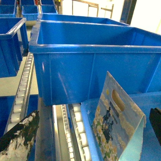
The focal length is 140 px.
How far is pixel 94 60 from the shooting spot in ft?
1.057

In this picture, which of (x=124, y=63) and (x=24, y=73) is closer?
(x=124, y=63)

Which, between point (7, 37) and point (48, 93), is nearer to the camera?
point (48, 93)

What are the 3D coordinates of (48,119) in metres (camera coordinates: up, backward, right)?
(-0.098, -0.334, -0.080)

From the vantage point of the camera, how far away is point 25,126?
7.9 cm

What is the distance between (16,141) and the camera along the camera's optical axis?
0.072m

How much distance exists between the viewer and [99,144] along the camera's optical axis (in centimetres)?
29.1

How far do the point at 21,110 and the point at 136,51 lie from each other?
1.178ft

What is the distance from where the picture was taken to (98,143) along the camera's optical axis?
29.6cm

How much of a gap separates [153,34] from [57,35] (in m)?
0.398

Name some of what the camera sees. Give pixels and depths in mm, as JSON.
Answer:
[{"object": "conveyor", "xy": [22, 90], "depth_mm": 494}]

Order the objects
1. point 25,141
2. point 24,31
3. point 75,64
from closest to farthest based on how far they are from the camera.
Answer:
1. point 25,141
2. point 75,64
3. point 24,31

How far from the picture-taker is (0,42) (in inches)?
18.52

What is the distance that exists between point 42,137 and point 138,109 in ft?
0.695

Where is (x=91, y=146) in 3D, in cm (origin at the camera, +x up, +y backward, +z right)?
(-13.3, -26.6, 2.2)

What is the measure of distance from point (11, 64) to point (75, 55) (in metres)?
0.338

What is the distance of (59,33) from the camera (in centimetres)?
59.2

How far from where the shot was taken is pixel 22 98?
45.1 cm
